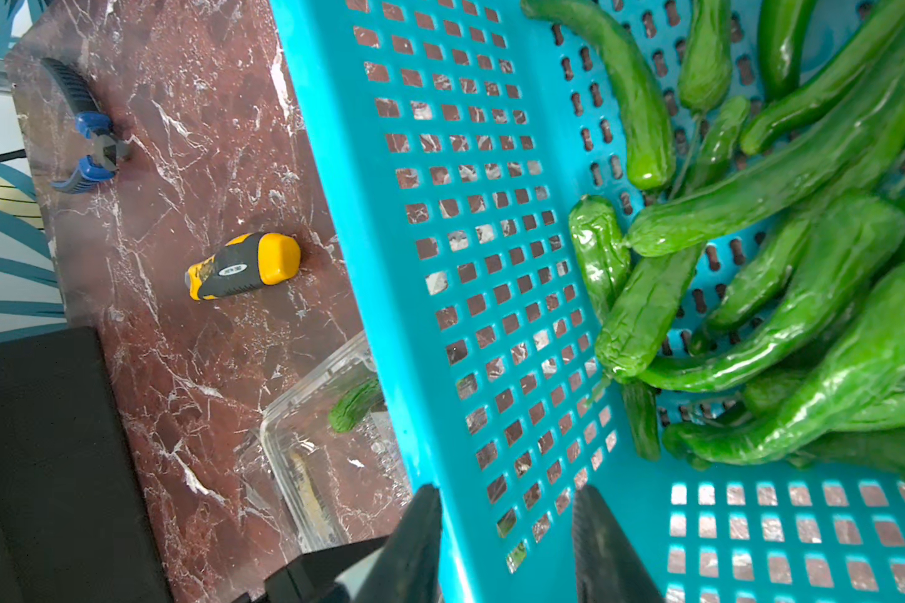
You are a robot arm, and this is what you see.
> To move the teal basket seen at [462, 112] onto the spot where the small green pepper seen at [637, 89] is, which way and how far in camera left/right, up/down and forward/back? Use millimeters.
67 to the right, 9 up, 2 forward
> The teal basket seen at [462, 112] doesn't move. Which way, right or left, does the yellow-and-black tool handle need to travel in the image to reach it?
right
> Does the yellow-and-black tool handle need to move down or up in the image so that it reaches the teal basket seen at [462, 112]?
up
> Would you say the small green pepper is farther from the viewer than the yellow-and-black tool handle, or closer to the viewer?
closer
